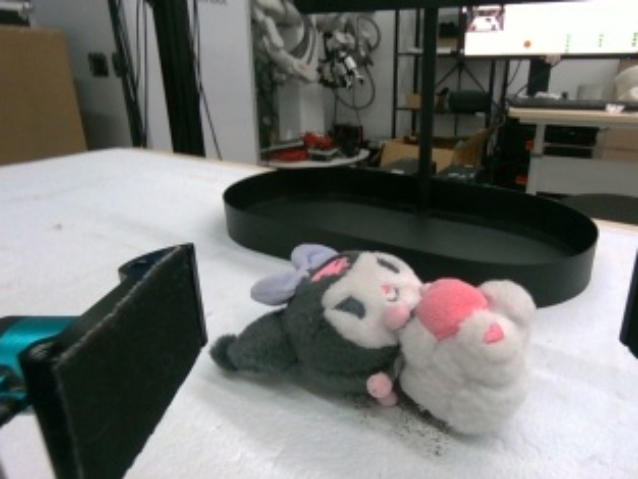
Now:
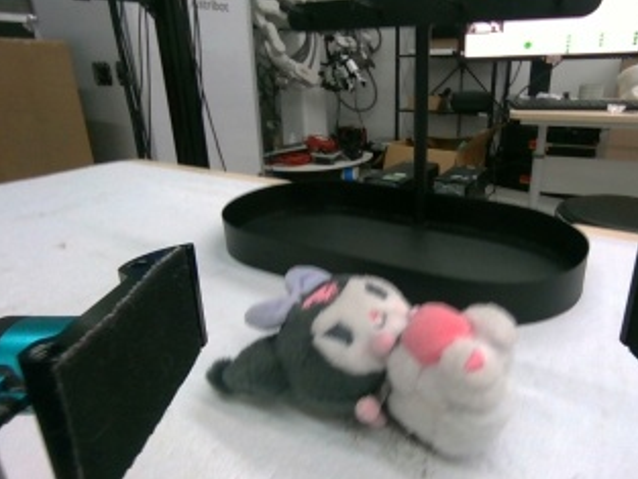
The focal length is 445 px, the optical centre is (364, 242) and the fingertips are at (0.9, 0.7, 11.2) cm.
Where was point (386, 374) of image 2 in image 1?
[399, 348]
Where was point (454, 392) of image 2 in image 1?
[472, 366]
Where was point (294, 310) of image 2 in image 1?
[303, 284]
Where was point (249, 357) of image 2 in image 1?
[255, 332]
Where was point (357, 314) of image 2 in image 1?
[370, 288]
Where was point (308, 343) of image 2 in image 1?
[319, 316]
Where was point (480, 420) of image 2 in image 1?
[498, 395]
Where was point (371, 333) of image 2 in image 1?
[385, 306]
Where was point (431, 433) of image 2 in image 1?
[445, 409]
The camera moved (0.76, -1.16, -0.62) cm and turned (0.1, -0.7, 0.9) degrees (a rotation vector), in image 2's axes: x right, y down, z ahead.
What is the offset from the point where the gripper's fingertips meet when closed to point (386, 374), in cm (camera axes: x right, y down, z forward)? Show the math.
In image 1: (399, 348)
Lens distortion: small
With the camera's turn undone = (399, 348) rotated by (-0.1, 0.7, -0.9) degrees = (406, 348)
Disparity in y = 348 − 374 = -26 px
Pixels from centre = 348 − 242 = 106 px
Depth = (focal length × move down − pixels from centre × move ahead) / disparity = (445 × (-1.16) − 106 × (-0.62)) / (-26) = (-516.2 − (-65.72)) / (-26) = -450.48 / (-26) = 17.3 cm
Right of the camera = (x − centre x) × depth / focal length = (386 − 364) × 17.3 / 445 = 0.9 cm
Down from the camera = (y − centre y) × depth / focal length = (374 − 242) × 17.3 / 445 = 5.1 cm
Offset = (right, down, depth) − fingertips = (0.9, 5.1, 17.3) − (0.9, 0.7, 11.2) = (0.0, 4.4, 6.1) cm
Between the fingers? no
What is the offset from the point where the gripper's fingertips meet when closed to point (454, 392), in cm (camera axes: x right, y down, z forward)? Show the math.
In image 1: (472, 366)
Lens distortion: small
With the camera's turn undone = (472, 366) rotated by (-0.1, 0.7, -0.9) degrees = (480, 365)
Disparity in y = 365 − 392 = -27 px
Pixels from centre = 365 − 242 = 123 px
Depth = (focal length × move down − pixels from centre × move ahead) / disparity = (445 × (-1.16) − 123 × (-0.62)) / (-27) = (-516.2 − (-76.26)) / (-27) = -439.94 / (-27) = 16.3 cm
Right of the camera = (x − centre x) × depth / focal length = (454 − 364) × 16.3 / 445 = 3.3 cm
Down from the camera = (y − centre y) × depth / focal length = (392 − 242) × 16.3 / 445 = 5.5 cm
Offset = (right, down, depth) − fingertips = (3.3, 5.5, 16.3) − (0.9, 0.7, 11.2) = (2.4, 4.8, 5.1) cm
Between the fingers? no
